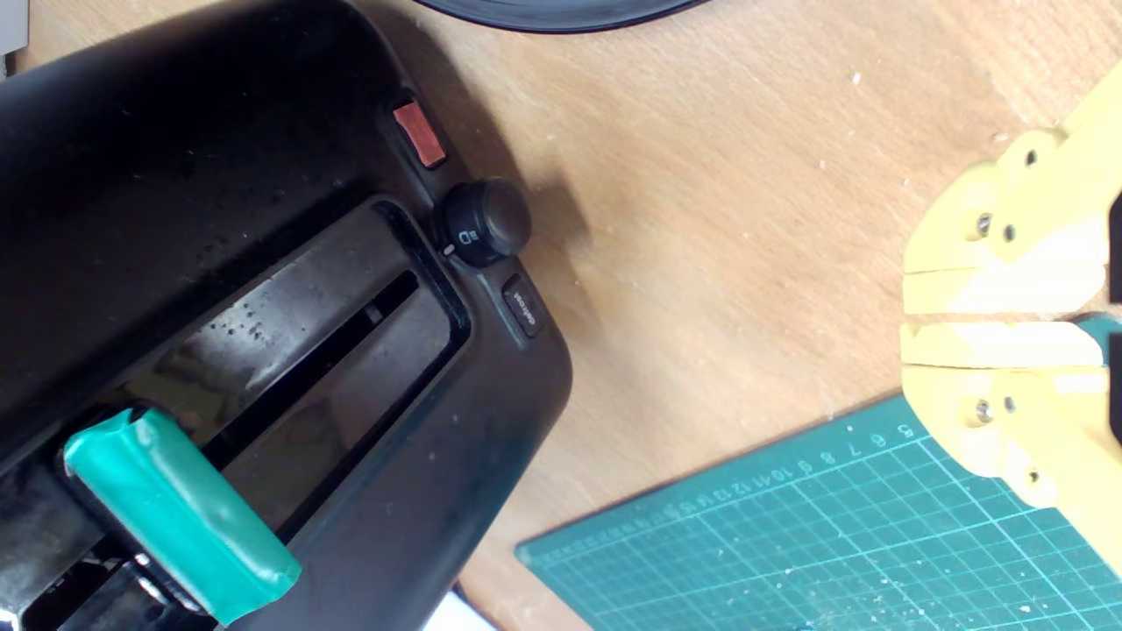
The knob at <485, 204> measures 3.7 cm across.
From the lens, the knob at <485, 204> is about 26.3 cm away.
